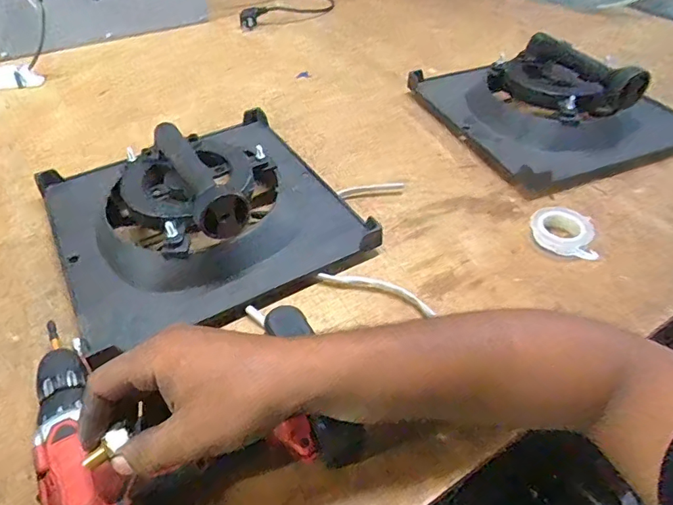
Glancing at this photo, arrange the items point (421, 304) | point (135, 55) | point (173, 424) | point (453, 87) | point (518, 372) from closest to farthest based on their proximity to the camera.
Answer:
point (173, 424) → point (518, 372) → point (421, 304) → point (453, 87) → point (135, 55)

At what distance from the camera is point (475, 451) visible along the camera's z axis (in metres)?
0.35

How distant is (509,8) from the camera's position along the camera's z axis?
1.04m

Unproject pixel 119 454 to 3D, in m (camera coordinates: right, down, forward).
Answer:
(-0.122, 0.113, 0.261)

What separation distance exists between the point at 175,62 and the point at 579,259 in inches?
29.58

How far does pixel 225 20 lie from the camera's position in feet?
3.44

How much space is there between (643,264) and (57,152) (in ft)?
2.42

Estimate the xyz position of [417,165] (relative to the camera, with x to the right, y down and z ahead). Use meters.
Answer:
(0.107, -0.115, 0.629)

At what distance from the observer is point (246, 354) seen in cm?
26.0

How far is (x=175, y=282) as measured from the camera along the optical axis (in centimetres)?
44.3

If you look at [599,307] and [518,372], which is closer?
[518,372]

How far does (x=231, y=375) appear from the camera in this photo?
25.3 cm

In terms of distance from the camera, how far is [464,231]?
1.737 ft

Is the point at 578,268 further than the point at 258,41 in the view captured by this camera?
No

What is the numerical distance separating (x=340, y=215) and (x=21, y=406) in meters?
0.34

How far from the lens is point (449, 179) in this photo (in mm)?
604

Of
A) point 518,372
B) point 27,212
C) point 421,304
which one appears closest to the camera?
point 518,372

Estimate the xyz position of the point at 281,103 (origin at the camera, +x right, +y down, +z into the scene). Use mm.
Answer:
(-86, -230, 731)

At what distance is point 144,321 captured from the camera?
0.42 meters

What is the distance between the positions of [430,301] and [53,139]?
1.911ft

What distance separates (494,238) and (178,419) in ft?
1.29

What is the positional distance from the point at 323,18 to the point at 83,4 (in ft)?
1.56

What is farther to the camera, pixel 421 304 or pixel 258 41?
pixel 258 41
